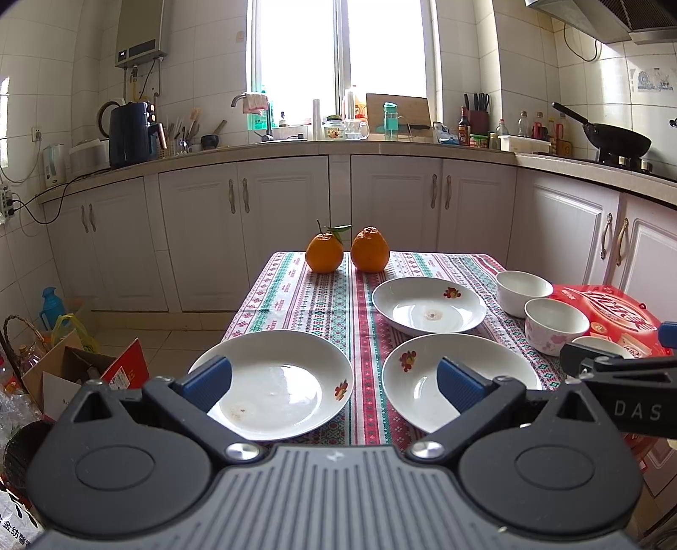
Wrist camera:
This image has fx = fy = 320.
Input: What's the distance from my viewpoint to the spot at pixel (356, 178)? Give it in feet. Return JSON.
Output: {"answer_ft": 4.0}
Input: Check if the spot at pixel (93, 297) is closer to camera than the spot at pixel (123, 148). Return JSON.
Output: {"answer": false}
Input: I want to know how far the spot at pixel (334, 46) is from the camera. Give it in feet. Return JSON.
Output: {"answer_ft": 4.7}
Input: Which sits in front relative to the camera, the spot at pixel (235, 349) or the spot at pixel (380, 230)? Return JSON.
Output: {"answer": "spot at pixel (235, 349)"}
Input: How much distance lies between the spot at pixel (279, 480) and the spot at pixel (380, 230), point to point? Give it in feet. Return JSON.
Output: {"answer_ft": 4.2}
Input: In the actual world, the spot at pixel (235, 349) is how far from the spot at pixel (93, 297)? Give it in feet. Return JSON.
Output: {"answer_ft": 5.2}
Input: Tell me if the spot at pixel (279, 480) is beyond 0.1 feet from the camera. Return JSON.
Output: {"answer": true}
